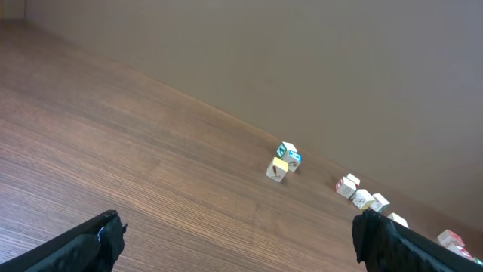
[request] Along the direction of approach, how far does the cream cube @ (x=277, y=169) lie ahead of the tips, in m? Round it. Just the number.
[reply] 0.32
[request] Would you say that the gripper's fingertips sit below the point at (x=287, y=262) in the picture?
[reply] no
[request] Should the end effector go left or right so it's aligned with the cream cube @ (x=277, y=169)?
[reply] right
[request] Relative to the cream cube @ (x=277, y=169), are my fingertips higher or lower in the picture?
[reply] lower
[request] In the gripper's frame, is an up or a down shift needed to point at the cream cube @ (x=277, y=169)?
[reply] down
